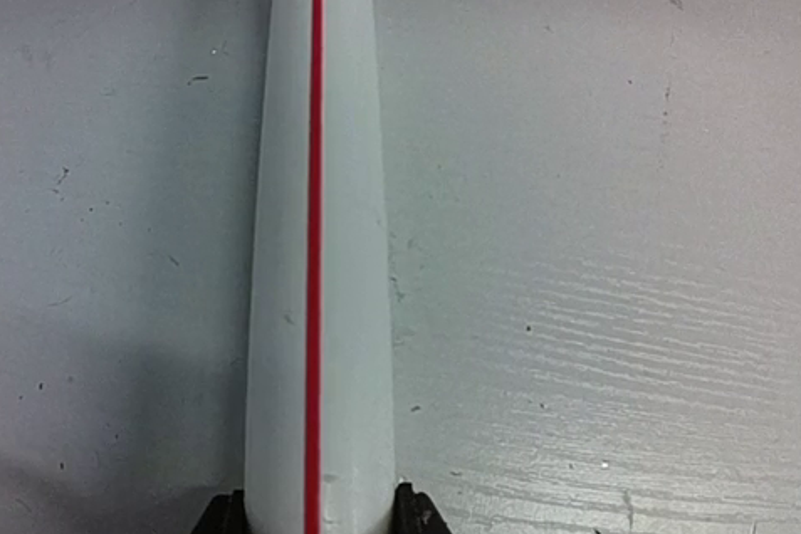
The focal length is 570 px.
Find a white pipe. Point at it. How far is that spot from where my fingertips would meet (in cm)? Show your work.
Where the fingertips would meet: at (328, 513), depth ≈ 9.4 cm
White pipe: at (350, 479), depth ≈ 8.8 cm
Ahead = object depth - fingertip depth = 8.8 - 9.4 = -0.6 cm
Right of the fingertips ≈ 0.4 cm
Down from the fingertips ≈ -1.0 cm
Straight-line distance = sqrt(ahead^2 + right^2 + down^2) = sqrt((-0.6)^2 + 0.4^2 + (-1.0)^2) = 1.2 cm
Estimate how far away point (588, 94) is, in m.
0.139
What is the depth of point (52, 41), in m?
0.163
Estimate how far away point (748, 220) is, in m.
0.120
